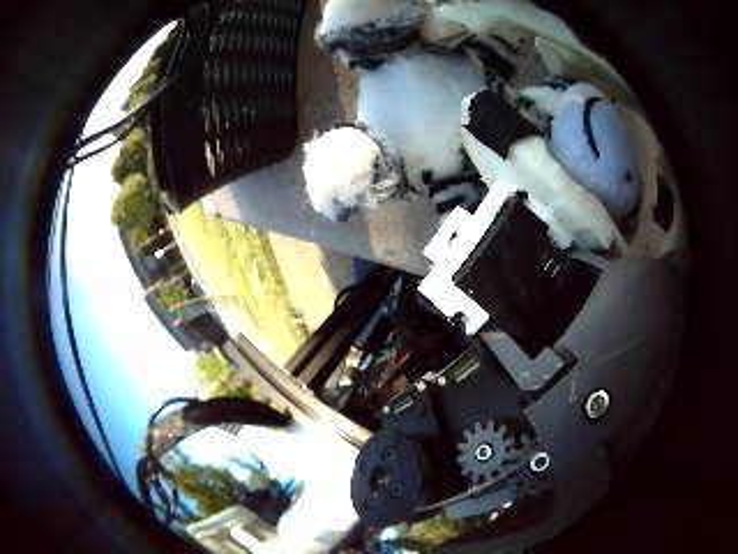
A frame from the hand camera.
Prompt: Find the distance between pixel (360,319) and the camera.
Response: 276 mm

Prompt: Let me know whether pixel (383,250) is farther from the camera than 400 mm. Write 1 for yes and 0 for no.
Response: 0

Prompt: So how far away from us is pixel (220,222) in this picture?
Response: 1867 mm

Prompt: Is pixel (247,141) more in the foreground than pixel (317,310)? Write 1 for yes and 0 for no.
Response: 1

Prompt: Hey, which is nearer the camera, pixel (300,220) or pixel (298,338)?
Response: Pixel (300,220)

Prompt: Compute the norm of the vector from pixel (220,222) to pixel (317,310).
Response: 1854 mm

